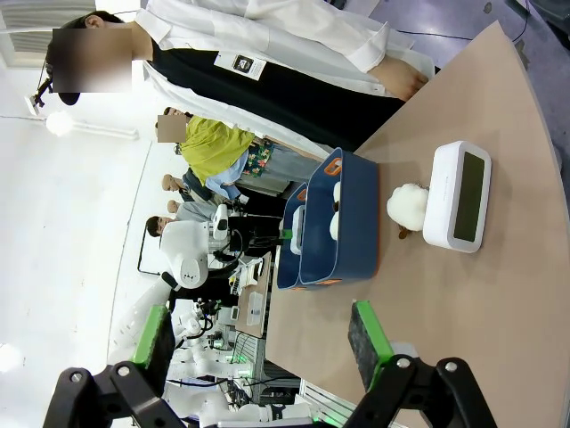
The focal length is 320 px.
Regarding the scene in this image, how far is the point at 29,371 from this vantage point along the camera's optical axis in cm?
315.7

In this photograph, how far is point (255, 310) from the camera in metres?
2.310

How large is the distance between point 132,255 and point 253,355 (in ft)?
9.600

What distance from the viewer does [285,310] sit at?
1160mm

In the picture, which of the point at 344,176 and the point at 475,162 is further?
the point at 344,176

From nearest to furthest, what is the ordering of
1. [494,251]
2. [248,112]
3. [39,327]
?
[494,251] → [248,112] → [39,327]

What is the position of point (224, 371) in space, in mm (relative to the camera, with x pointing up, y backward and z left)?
(-1090, -2130, 438)

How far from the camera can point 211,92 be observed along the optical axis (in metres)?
0.763

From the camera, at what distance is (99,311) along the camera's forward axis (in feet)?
12.659

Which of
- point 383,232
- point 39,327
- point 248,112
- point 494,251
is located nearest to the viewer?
point 494,251

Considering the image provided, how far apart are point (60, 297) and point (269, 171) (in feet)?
11.910

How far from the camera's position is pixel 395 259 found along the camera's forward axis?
0.563 meters

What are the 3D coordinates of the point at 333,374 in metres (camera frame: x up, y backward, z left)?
(-0.360, -0.693, -0.113)

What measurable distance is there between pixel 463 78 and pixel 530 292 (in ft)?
1.155

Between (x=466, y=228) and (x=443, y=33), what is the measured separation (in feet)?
6.205

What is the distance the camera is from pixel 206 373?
207.9 centimetres

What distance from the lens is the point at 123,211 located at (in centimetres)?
433.7

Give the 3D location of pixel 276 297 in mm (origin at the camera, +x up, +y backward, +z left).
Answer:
(-315, -1298, 37)

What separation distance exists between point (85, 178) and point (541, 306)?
5.188 meters

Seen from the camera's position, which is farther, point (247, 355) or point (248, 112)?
point (247, 355)

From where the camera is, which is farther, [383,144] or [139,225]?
[139,225]

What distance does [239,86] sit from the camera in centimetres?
74.1

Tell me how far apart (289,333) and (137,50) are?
3.266 ft
